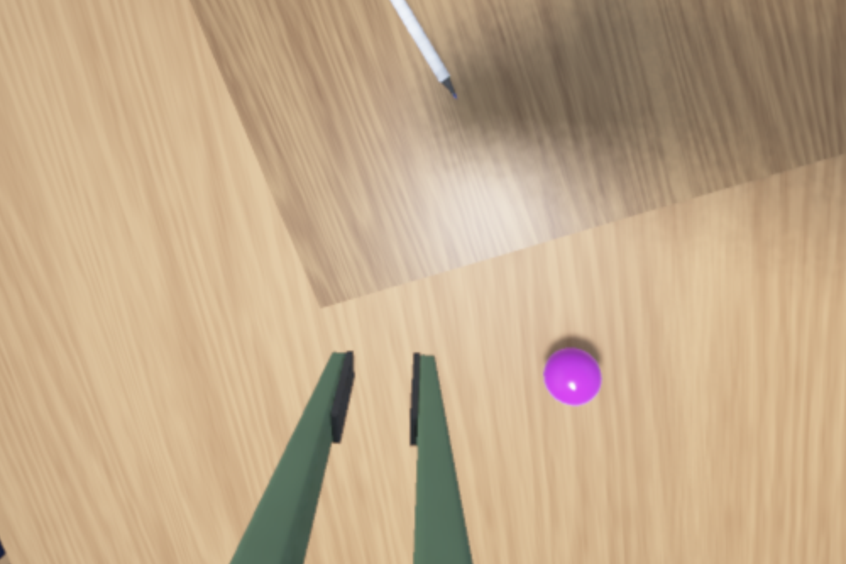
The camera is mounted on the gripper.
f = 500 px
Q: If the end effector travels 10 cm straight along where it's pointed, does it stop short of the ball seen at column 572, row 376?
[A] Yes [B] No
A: [A]
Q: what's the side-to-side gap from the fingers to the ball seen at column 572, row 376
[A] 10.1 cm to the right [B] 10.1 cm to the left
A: [A]
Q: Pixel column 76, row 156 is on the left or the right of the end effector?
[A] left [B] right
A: [A]
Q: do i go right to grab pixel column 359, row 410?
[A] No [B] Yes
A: [A]
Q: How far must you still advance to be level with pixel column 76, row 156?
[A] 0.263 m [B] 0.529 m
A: [A]
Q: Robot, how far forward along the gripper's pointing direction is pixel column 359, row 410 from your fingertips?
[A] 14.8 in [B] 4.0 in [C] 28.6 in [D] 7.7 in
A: [D]
